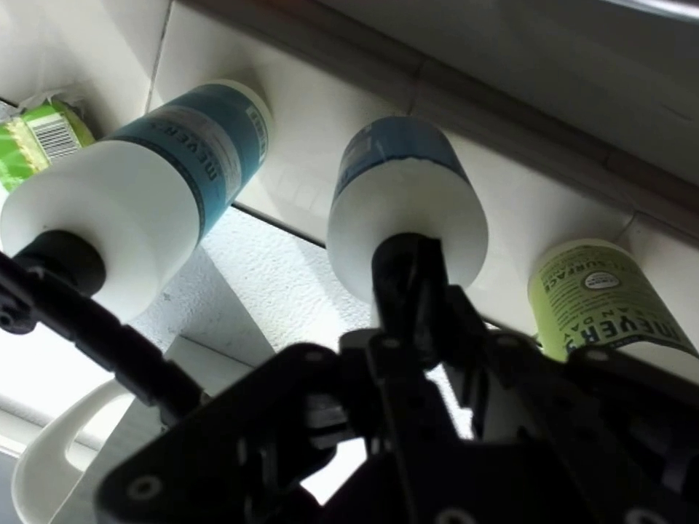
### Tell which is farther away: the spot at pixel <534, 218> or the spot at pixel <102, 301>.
The spot at pixel <534, 218>.

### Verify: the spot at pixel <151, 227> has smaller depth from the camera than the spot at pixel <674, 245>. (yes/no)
Yes.

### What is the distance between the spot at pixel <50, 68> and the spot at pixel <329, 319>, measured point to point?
252mm.

